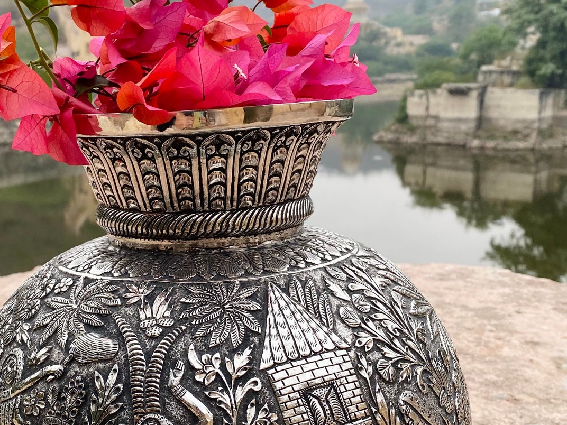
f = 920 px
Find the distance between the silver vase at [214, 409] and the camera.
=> Depth: 41.6 centimeters.
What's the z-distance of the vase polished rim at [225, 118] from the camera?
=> Around 42.3 centimeters.
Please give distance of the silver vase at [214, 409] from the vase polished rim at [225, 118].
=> I'd say 13.3 centimeters.
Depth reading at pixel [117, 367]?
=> It's roughly 43.1 centimeters from the lens.
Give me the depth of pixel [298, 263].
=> Somewhere near 46.8 centimeters.
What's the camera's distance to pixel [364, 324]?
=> About 45.3 centimeters.
